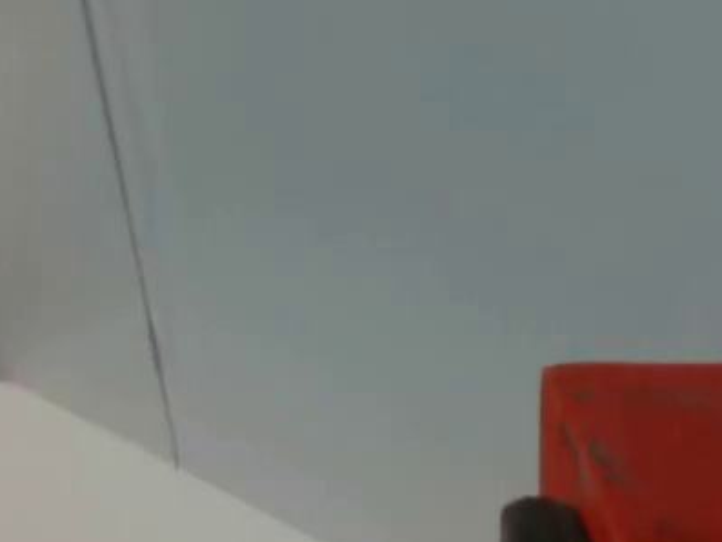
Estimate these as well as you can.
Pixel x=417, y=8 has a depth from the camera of 51.3 cm.
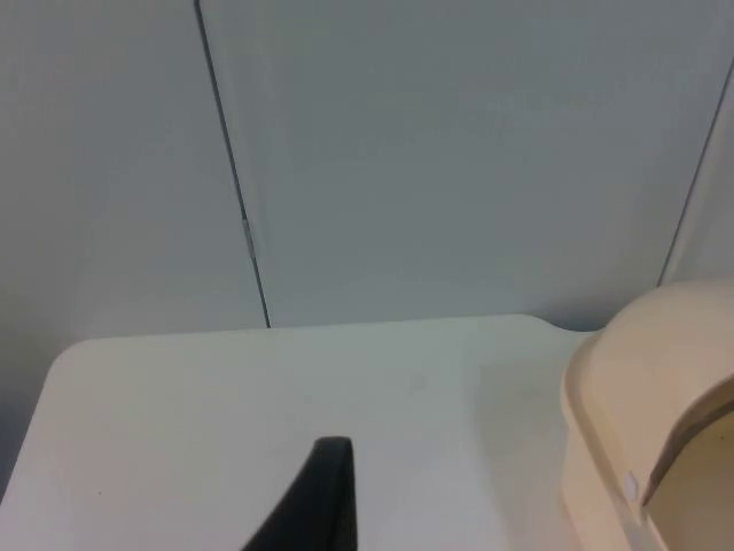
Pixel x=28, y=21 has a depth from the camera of 48.7 cm.
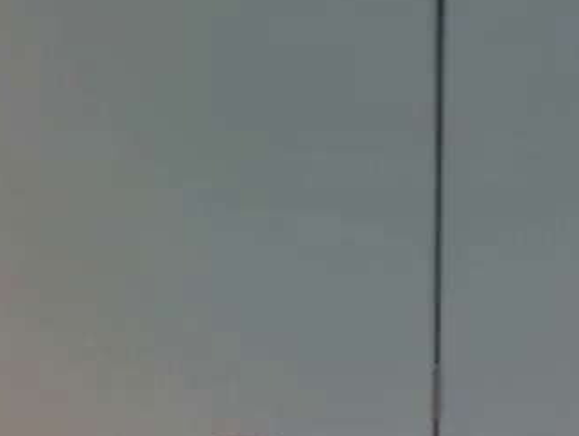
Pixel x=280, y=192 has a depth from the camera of 62.1 cm.
